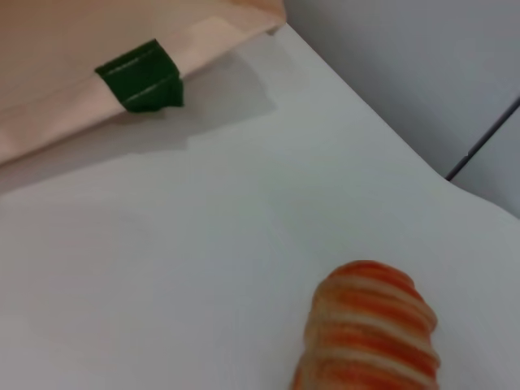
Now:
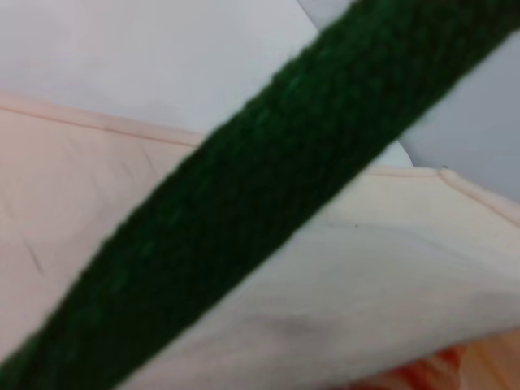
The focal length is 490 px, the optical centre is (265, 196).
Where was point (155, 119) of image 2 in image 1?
out of view
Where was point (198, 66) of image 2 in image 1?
out of view
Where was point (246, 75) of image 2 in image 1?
out of view
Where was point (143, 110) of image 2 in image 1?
out of view
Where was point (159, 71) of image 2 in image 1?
out of view
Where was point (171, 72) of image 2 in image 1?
out of view
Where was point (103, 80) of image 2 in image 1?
out of view
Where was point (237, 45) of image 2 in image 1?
out of view
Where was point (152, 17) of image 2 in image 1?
out of view
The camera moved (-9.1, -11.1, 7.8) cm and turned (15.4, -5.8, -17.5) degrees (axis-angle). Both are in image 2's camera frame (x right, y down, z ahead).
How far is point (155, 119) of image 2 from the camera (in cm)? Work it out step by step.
Same point in image 1: out of view, so can't triangulate
Depth ≈ 36.1 cm
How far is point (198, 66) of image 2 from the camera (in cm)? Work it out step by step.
Same point in image 1: out of view, so can't triangulate
Depth ≈ 43.4 cm
